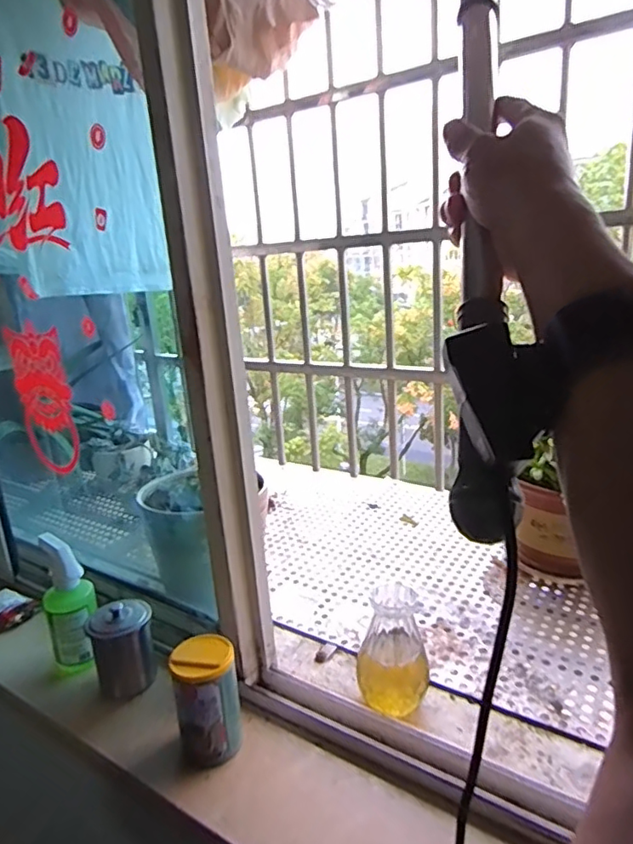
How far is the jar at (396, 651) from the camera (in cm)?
67.7
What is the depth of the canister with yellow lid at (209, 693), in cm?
58.5
